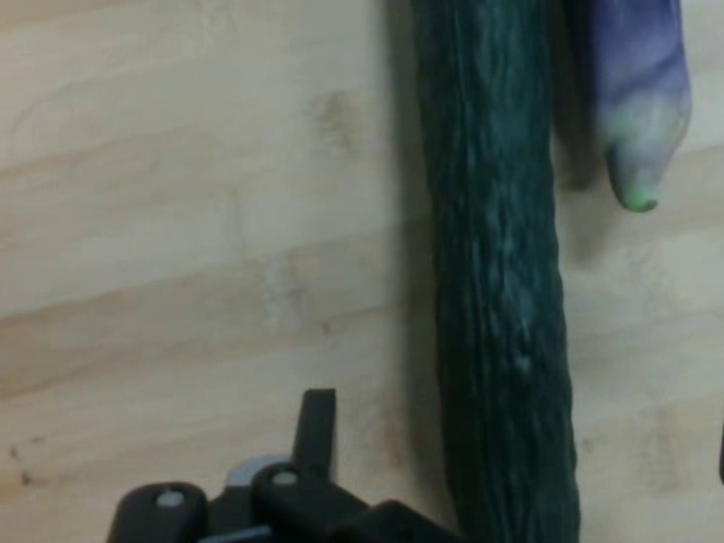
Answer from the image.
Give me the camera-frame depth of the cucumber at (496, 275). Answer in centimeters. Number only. 22.4
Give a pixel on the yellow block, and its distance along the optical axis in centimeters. Not visible
